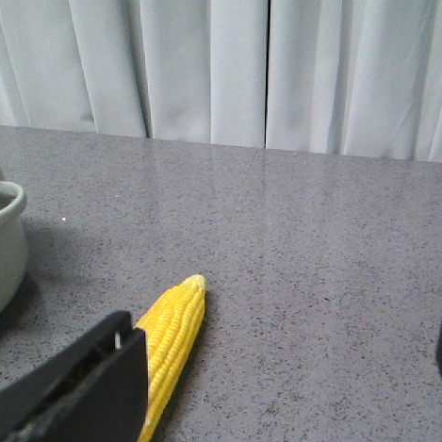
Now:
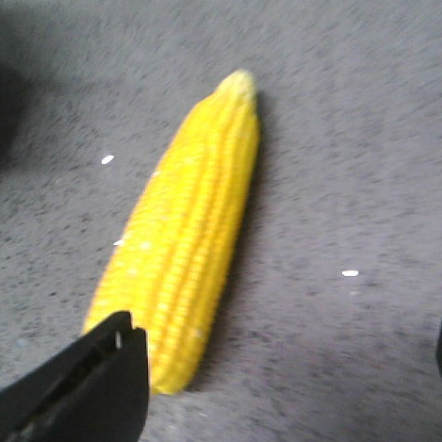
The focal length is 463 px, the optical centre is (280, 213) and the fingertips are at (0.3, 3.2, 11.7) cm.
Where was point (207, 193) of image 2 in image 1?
[169, 337]
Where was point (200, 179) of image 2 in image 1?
[166, 328]
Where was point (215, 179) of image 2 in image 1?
[175, 330]
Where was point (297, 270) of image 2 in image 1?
[220, 401]
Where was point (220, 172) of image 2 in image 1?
[179, 326]
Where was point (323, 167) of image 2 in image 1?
[245, 338]
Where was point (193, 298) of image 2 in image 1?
[150, 399]
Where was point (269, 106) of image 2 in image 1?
[213, 299]
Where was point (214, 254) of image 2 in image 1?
[167, 376]
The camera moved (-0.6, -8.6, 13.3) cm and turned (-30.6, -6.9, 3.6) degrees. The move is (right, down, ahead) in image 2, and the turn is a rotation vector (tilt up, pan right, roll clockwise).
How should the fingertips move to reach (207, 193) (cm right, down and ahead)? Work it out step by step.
Same point in image 1: (169, 337)
Lens distortion: small
Without the rotation = (169, 337) rotated by (30.6, 6.9, -3.6) degrees = (228, 89)
Disparity in y = 89 - 193 = -104 px
Pixels from centre = 89 - 213 = -124 px
Depth = (focal length · move down - pixels from centre · move ahead) / disparity = (463 · (-8.6) - (-124) · 13.3) / (-104) = (-3981.8 - (-1649.2)) / (-104) = -2332.6 / (-104) = 22.4 cm
Right of the camera = (x - centre x) · depth / focal length = (207 - 280) · 22.4 / 463 = -3.5 cm
Down from the camera = (y - centre y) · depth / focal length = (193 - 213) · 22.4 / 463 = -1.0 cm
From the fingertips = (right, down, depth) - fingertips = (-3.5, -1.0, 22.4) - (0.3, 3.2, 11.7) = (-3.8, -4.2, 10.7) cm
Between the fingers? no
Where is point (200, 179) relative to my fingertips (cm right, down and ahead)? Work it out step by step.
Same point in image 1: (166, 328)
Lens distortion: small
Without the rotation = (166, 328) rotated by (30.6, 6.9, -3.6) degrees = (224, 80)
Disparity in y = 80 - 179 = -99 px
Pixels from centre = 80 - 213 = -133 px
Depth = (focal length · move down - pixels from centre · move ahead) / disparity = (463 · (-8.6) - (-133) · 13.3) / (-99) = (-3981.8 - (-1768.9)) / (-99) = -2212.9 / (-99) = 22.4 cm
Right of the camera = (x - centre x) · depth / focal length = (200 - 280) · 22.4 / 463 = -3.9 cm
Down from the camera = (y - centre y) · depth / focal length = (179 - 213) · 22.4 / 463 = -1.6 cm
From the fingertips = (right, down, depth) - fingertips = (-3.9, -1.6, 22.4) - (0.3, 3.2, 11.7) = (-4.2, -4.8, 10.7) cm
Between the fingers? no
